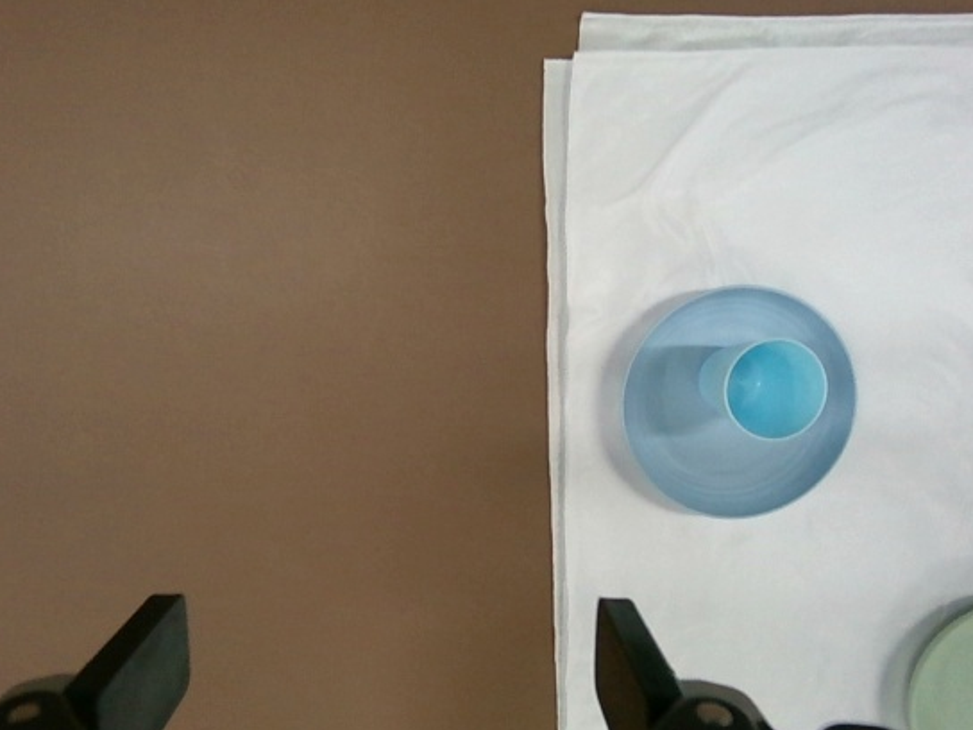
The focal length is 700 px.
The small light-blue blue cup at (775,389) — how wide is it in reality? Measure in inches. 3.7 inches.
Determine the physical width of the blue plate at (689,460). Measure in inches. 8.3 inches.
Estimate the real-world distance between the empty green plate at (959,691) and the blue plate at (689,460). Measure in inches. 13.1 inches.
